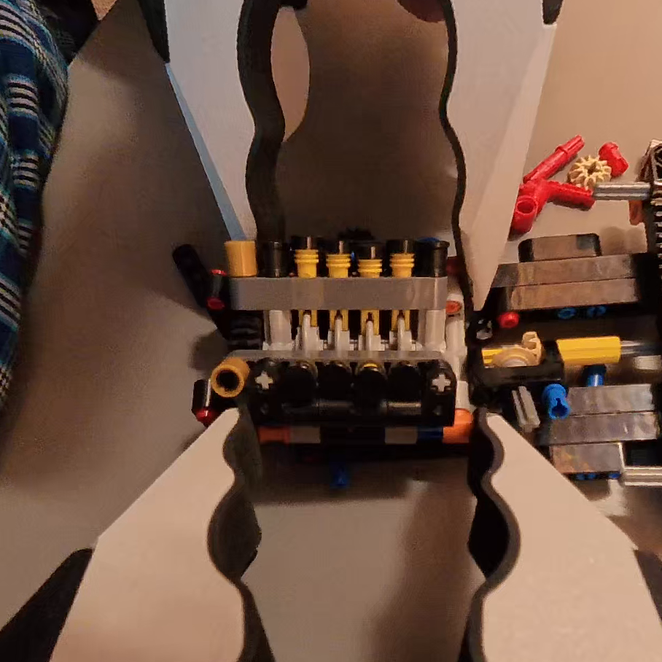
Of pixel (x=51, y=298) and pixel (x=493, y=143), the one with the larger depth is pixel (x=51, y=298).
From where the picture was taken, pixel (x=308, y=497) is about 157 mm away.
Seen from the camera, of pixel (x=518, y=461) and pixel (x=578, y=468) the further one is pixel (x=578, y=468).
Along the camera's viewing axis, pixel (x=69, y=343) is 194 mm out.
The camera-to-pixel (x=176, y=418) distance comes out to 176 mm.
